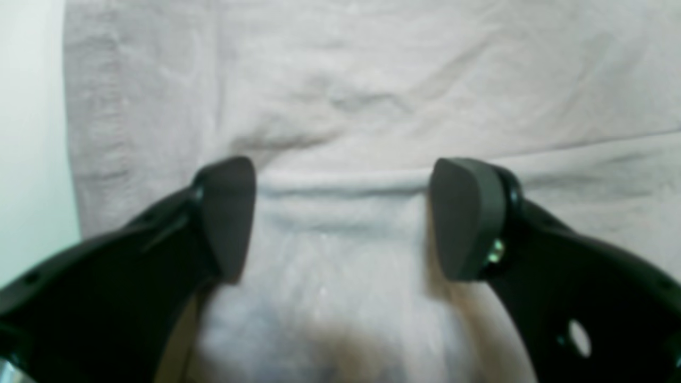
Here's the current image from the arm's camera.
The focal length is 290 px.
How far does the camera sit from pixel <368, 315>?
119 mm.
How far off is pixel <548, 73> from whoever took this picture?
143 mm.
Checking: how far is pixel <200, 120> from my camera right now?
126 mm.
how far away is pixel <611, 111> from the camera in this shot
143 mm.
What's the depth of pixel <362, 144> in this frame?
129 mm.
